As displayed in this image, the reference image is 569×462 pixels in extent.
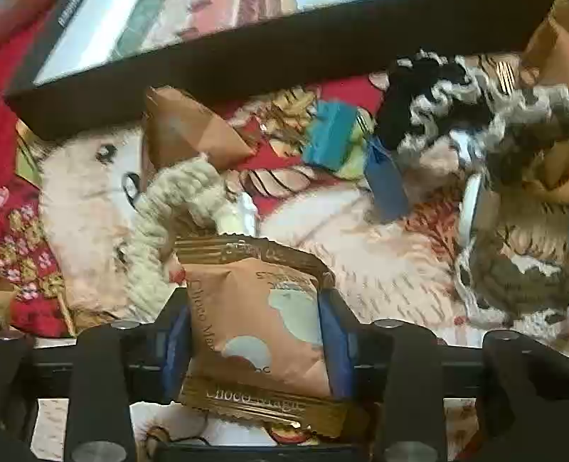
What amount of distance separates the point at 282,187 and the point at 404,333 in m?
0.12

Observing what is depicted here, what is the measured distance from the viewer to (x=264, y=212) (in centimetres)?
20.8

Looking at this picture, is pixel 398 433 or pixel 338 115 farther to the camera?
pixel 338 115

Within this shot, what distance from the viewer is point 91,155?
0.27 metres

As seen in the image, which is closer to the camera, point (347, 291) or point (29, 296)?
point (347, 291)

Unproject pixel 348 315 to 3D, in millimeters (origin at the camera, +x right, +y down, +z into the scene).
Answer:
(14, 18, 111)

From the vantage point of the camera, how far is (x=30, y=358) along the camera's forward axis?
0.277 feet

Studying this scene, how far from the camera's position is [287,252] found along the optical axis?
0.446ft

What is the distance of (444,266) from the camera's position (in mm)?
167

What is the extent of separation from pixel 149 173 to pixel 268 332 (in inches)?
5.00

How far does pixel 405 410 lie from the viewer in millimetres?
70

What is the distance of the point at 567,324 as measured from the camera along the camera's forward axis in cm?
12.9

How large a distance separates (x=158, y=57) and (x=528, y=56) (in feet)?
0.54

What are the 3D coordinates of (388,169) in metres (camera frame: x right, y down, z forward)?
(0.035, -0.020, 0.174)

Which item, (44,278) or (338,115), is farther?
(44,278)

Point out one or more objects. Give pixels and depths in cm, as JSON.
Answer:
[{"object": "brown snack packet", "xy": [260, 330], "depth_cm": 12.4}]

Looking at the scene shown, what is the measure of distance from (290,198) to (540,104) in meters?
0.10

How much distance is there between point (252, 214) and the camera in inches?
7.80
